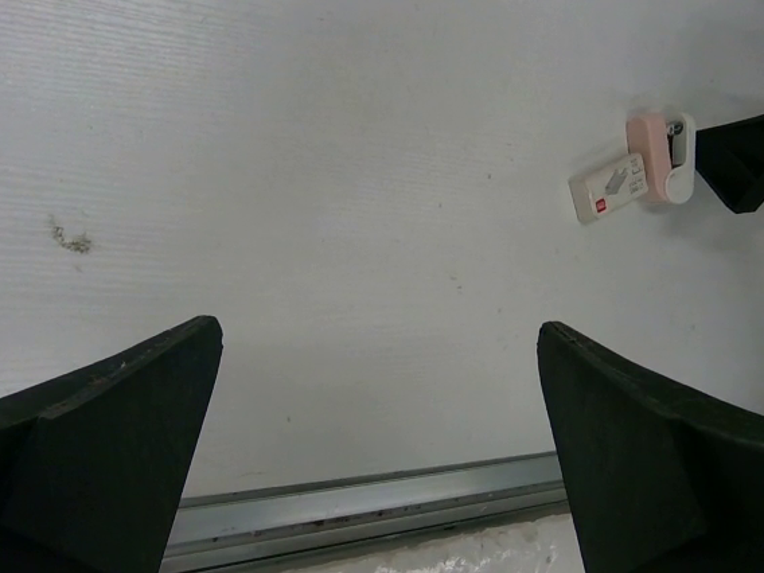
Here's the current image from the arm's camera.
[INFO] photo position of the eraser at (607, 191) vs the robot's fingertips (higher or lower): higher
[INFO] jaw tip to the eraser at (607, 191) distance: 26.5 centimeters
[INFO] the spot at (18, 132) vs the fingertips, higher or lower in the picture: higher
